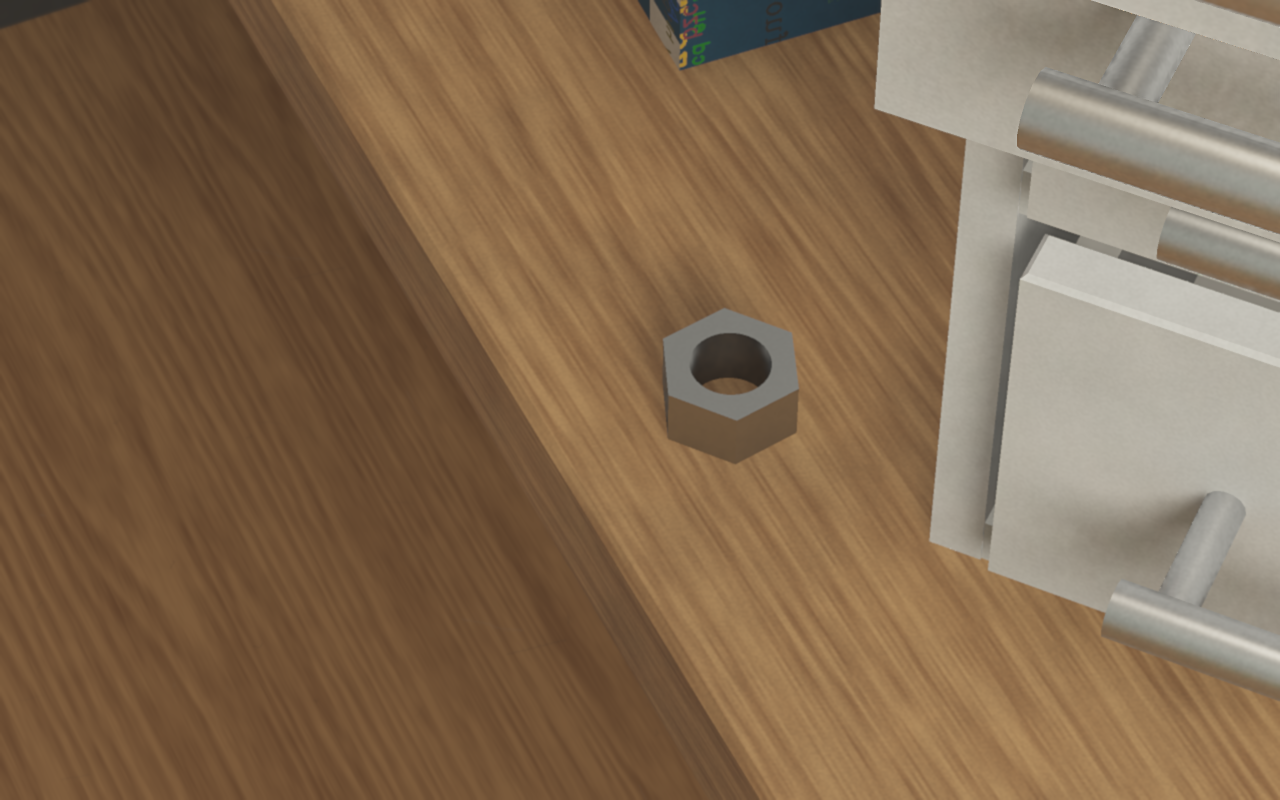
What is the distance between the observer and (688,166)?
0.851 metres

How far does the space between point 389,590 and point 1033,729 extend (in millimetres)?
829

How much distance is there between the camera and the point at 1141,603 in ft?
2.296

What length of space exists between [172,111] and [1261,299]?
99.0 centimetres

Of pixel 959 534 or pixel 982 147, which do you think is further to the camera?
pixel 959 534

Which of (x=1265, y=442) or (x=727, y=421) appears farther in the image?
(x=727, y=421)

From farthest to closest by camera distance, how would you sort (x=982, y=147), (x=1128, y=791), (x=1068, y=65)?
1. (x=1128, y=791)
2. (x=982, y=147)
3. (x=1068, y=65)

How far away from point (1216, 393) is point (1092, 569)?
61mm

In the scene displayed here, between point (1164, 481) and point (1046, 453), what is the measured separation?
0.074ft

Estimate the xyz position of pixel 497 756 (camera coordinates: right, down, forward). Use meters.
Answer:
(-0.053, 0.134, 1.515)

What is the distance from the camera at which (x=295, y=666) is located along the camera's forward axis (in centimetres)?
154.2

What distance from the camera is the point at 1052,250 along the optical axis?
706 millimetres

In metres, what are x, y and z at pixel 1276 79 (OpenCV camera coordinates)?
(0.084, -0.042, 0.533)

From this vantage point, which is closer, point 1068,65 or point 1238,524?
point 1068,65

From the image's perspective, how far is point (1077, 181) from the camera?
679 mm

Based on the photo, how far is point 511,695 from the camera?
1.533 m

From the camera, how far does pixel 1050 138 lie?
50.8 centimetres

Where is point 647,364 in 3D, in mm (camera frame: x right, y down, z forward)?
(2, -7, 814)

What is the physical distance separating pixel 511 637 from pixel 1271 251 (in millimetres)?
947

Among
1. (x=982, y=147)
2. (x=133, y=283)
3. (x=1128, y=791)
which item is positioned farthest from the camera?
(x=133, y=283)

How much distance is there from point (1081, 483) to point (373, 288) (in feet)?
3.140

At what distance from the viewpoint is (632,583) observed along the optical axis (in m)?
0.779

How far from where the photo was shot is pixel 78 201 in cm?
170.2
